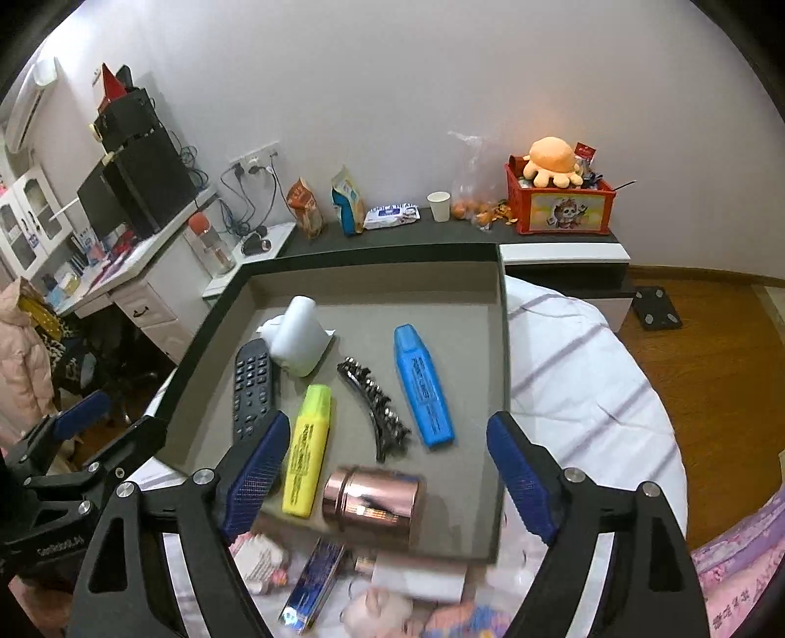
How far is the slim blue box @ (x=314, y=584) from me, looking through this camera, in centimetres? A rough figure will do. That's 14 centimetres.
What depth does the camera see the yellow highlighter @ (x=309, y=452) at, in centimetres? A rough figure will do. 20 centimetres from the camera.
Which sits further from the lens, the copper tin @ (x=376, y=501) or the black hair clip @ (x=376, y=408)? The black hair clip, it's more distant.
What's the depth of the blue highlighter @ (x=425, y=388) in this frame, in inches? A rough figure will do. 9 inches or so.
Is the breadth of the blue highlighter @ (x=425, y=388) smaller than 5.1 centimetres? Yes.
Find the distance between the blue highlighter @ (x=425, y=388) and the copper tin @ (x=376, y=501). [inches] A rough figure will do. About 4 inches apart.
